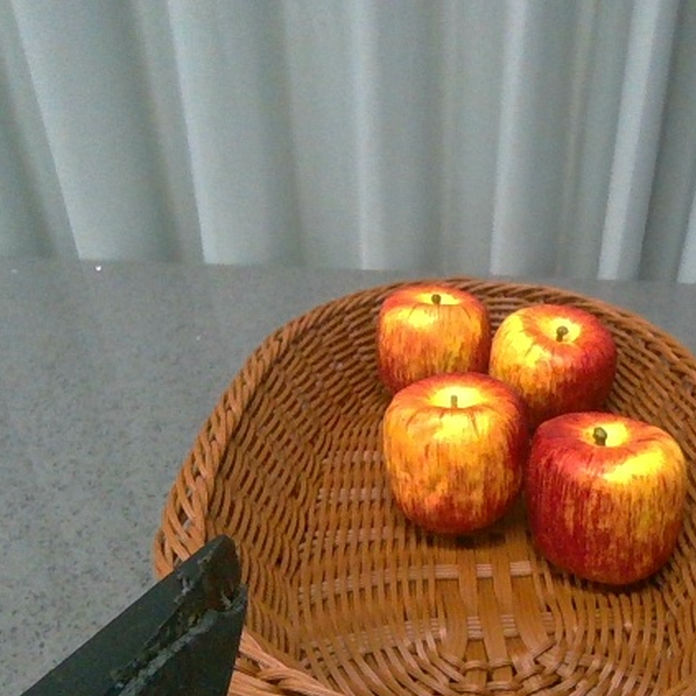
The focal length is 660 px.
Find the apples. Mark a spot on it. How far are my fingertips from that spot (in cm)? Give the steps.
Where the fingertips would meet: pixel (500, 543), depth ≈ 10.2 cm
Apples: pixel (601, 496), depth ≈ 25.1 cm
Ahead = object depth − fingertip depth = 25.1 − 10.2 = 14.9 cm
Right of the fingertips ≈ 5.2 cm
Down from the fingertips ≈ 1.4 cm
Total distance = √(ahead² + right² + down²) = √(14.9² + 5.2² + 1.4²) = 15.8 cm
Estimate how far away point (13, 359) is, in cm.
48.3
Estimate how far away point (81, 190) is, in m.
0.644
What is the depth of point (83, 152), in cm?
62.5
